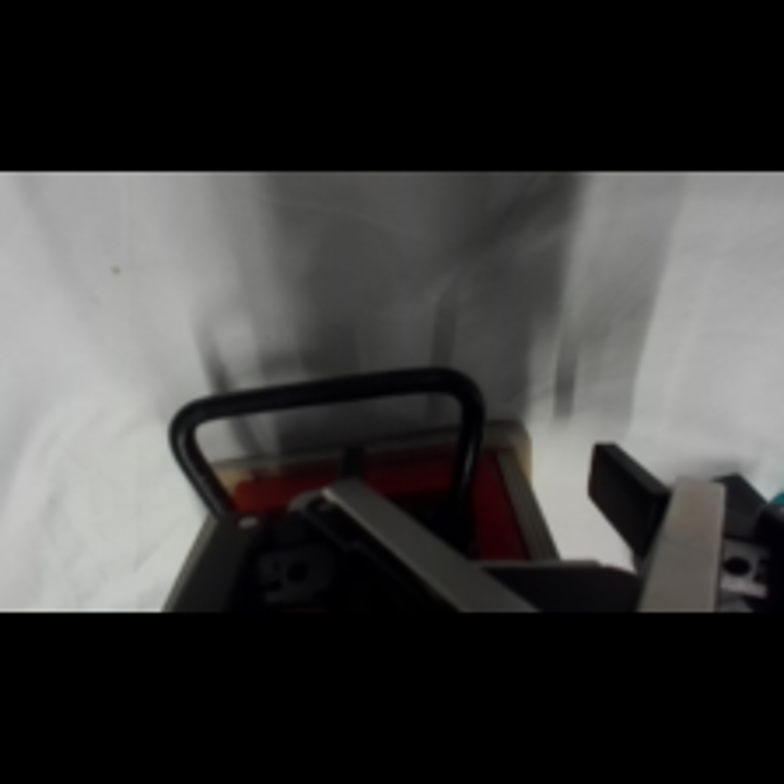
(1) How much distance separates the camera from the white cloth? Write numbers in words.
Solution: seven inches
